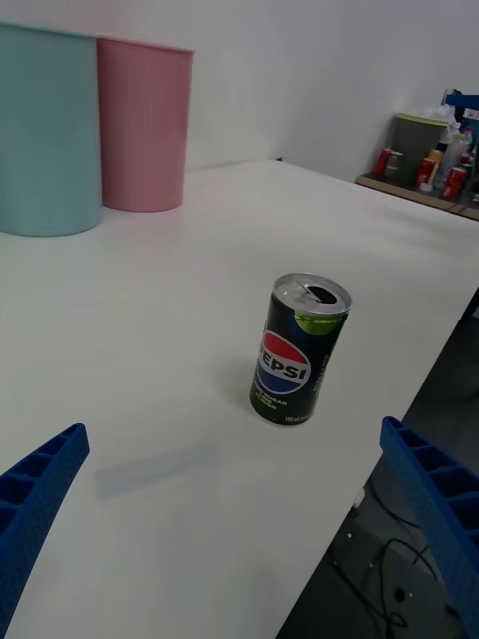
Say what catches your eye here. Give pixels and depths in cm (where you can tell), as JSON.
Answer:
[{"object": "low shelf", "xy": [409, 192]}, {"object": "Pepsi logo", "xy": [296, 352], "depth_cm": 25.4}]

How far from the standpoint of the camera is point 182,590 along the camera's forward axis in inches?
7.62

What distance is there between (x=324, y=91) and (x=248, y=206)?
641mm

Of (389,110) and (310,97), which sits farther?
(389,110)

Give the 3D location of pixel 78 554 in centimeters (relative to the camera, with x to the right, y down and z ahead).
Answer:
(-8.3, 12.1, 20.1)

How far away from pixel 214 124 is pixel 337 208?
32.8 centimetres

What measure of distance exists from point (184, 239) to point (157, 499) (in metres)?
0.40

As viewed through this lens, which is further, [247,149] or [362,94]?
[362,94]

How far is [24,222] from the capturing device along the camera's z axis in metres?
0.49

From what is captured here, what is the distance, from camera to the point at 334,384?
1.118ft

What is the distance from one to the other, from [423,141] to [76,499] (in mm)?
1812

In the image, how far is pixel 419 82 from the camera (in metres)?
1.63

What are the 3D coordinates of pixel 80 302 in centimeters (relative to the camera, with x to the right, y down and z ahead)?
(-15.9, -2.0, 39.5)

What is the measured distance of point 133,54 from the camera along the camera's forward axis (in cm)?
49.7

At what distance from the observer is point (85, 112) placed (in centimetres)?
46.5

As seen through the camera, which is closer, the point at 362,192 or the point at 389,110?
the point at 362,192

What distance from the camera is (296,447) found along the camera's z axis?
277 mm

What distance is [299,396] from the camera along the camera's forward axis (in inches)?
10.86
